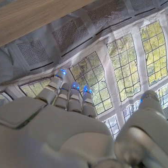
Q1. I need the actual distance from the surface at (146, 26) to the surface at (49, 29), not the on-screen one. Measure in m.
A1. Looks like 0.535m.

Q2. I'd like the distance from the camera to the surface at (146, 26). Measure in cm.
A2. About 59.6cm.

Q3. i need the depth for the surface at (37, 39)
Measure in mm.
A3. It's about 526mm away.

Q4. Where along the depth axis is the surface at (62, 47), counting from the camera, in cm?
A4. Depth: 54.3cm.

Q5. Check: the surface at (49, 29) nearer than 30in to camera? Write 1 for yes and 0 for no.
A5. 1

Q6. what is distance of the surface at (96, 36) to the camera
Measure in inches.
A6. Looks like 21.4in.

